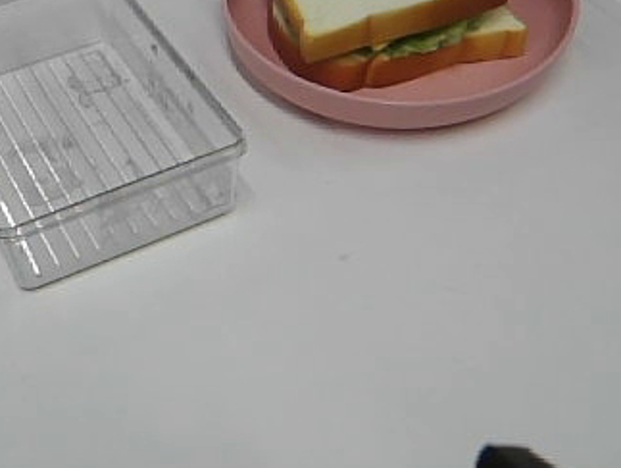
Give me the depth of point x=491, y=426. (in inches) Number only.
16.5
From where this photo was taken, how far away is point x=418, y=27? (in inches) Number only.
21.7
So how far away from us is point x=62, y=139 in this picture? (in inches) Number only.
21.0
Let me know the depth of point x=618, y=463. (in inches) Number only.
16.2
For point x=447, y=445 and point x=558, y=205, which is farther from the camera?
point x=558, y=205
Find the distance between point x=24, y=372 and the camera. (in inches) Number only.
16.7
